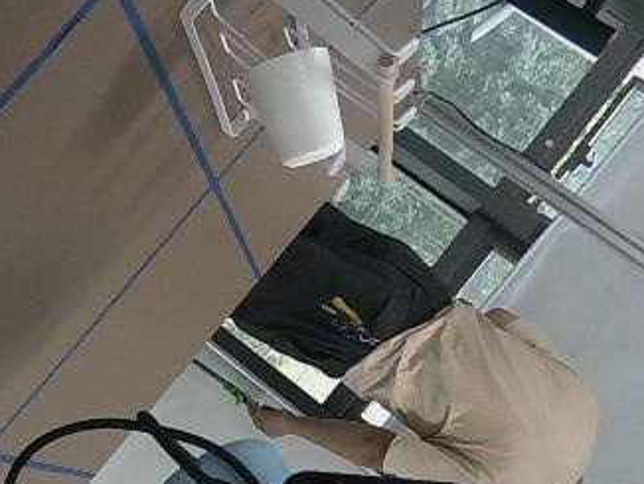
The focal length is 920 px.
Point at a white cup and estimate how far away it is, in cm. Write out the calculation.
Position in the image: (289, 87)
Edges: (284, 56), (305, 164)
Apparent span = √((305 − 284)² + (164 − 56)²) = 110 px
Physical span ≈ 8.8 cm
Depth = focal length × physical span / apparent span = 920 × 8.8 / 110 = 73.6 cm
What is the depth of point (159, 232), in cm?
101.3
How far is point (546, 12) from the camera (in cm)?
120.9
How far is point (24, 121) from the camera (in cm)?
68.3
